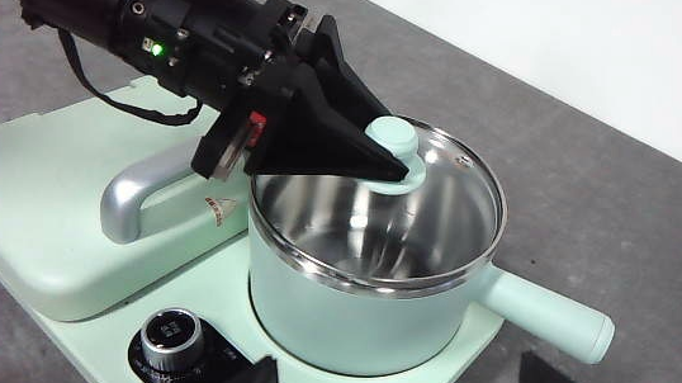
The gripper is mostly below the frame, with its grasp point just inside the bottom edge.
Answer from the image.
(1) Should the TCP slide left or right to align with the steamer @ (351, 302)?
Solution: left
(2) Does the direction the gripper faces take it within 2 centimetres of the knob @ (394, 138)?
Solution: Yep
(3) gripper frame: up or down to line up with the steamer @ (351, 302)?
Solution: It's down in the gripper's frame.
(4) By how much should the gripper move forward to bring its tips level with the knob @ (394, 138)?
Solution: 21.9 centimetres or so.
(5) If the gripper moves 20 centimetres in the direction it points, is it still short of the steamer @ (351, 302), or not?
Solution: Nope
